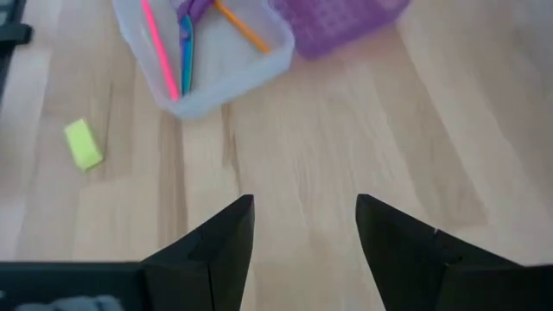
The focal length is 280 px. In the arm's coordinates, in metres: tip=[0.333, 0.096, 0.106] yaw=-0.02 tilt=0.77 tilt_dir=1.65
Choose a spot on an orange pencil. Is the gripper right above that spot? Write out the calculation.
Orange pencil: pixel (243, 27)
Spot straight below the gripper: (305, 239)
Gap right in the picture ≈ -0.058 m
Gap up in the picture ≈ 0.213 m
Picture right, in the arm's axes = (cos(yaw), sin(yaw)) = (cos(-0.02), sin(-0.02)) = (1.000, -0.020)
Picture up, in the arm's axes = (-sin(yaw), cos(yaw)) = (0.020, 1.000)
Move = gap right × picture right + gap up × picture up = -0.058 × (1.000, -0.020) + 0.213 × (0.020, 1.000) = (-0.054, 0.214) m
Target = tip + move = (0.333, 0.096) + (-0.054, 0.214) = (0.279, 0.310) m
Length of the move = √((-0.054)² + 0.214²) = 0.221 m
Lined up (within 0.02 m)? 0.221 ≥ 0.02, so no
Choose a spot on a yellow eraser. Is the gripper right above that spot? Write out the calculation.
Yellow eraser: pixel (87, 156)
Spot straight below the gripper: (305, 239)
Gap right in the picture ≈ -0.190 m
Gap up in the picture ≈ 0.069 m
Picture right, in the arm's axes = (cos(yaw), sin(yaw)) = (cos(-0.02), sin(-0.02)) = (1.000, -0.020)
Picture up, in the arm's axes = (-sin(yaw), cos(yaw)) = (0.020, 1.000)
Move = gap right × picture right + gap up × picture up = -0.190 × (1.000, -0.020) + 0.069 × (0.020, 1.000) = (-0.189, 0.073) m
Target = tip + move = (0.333, 0.096) + (-0.189, 0.073) = (0.144, 0.169) m
Length of the move = √((-0.189)² + 0.073²) = 0.203 m
Lined up (within 0.02 m)? 0.203 ≥ 0.02, so no
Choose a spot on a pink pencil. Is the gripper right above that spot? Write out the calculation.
Pink pencil: pixel (162, 55)
Spot straight below the gripper: (305, 239)
Gap right in the picture ≈ -0.143 m
Gap up in the picture ≈ 0.184 m
Picture right, in the arm's axes = (cos(yaw), sin(yaw)) = (cos(-0.02), sin(-0.02)) = (1.000, -0.020)
Picture up, in the arm's axes = (-sin(yaw), cos(yaw)) = (0.020, 1.000)
Move = gap right × picture right + gap up × picture up = -0.143 × (1.000, -0.020) + 0.184 × (0.020, 1.000) = (-0.139, 0.187) m
Target = tip + move = (0.333, 0.096) + (-0.139, 0.187) = (0.194, 0.283) m
Length of the move = √((-0.139)² + 0.187²) = 0.233 m
Lined up (within 0.02 m)? 0.233 ≥ 0.02, so no
